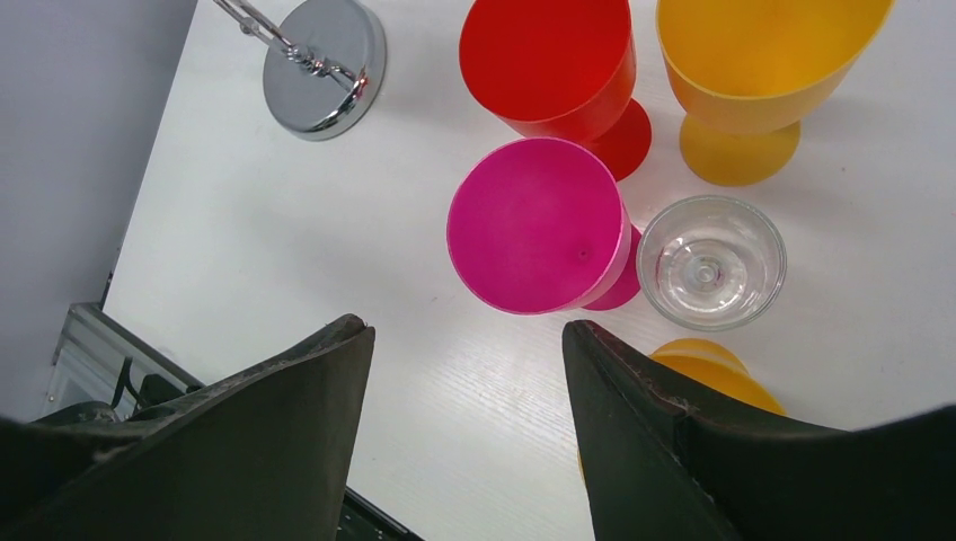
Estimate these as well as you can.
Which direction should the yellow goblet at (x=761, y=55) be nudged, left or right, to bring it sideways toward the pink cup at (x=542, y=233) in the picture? left
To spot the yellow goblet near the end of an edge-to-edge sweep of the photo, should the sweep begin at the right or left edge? left
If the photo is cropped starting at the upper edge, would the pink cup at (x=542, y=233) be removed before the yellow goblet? no
